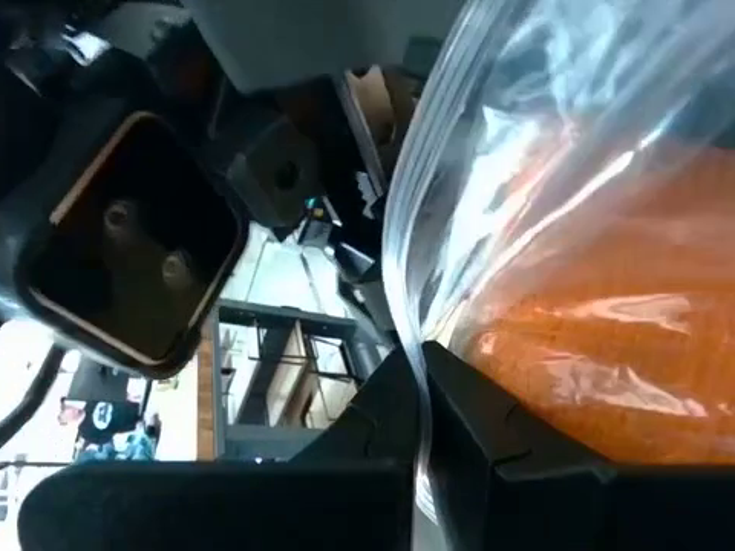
Need the farther of the spot at (x=209, y=181) and the spot at (x=388, y=384) from the camera. Reply in plain English. -> Of the spot at (x=209, y=181) and the spot at (x=388, y=384), the one farther from the camera is the spot at (x=209, y=181).
Tell me the distance from the viewpoint to the bandage at (x=646, y=337). Reply in plain English. -> The camera sees the bandage at (x=646, y=337) at a depth of 88 mm.
Distance of the bandage at (x=646, y=337) relative to the spot at (x=388, y=384)? Reply in plain English. -> Measured in 3D, the distance from the spot at (x=388, y=384) to the bandage at (x=646, y=337) is 48 mm.
Is the spot at (x=256, y=158) in excess of 200 mm from the lens? -> No
Looking at this photo, what's the depth of the spot at (x=484, y=219)? Reply in plain English. -> The depth of the spot at (x=484, y=219) is 100 mm.
Between the spot at (x=293, y=450) and the spot at (x=461, y=326), which is further from where the shot was taken? Reply in plain English. -> Of the pair the spot at (x=461, y=326) and the spot at (x=293, y=450), the one farther out is the spot at (x=293, y=450).
From the camera, how far is the spot at (x=604, y=248)? Reply in plain English. -> The distance from the camera to the spot at (x=604, y=248) is 92 mm.
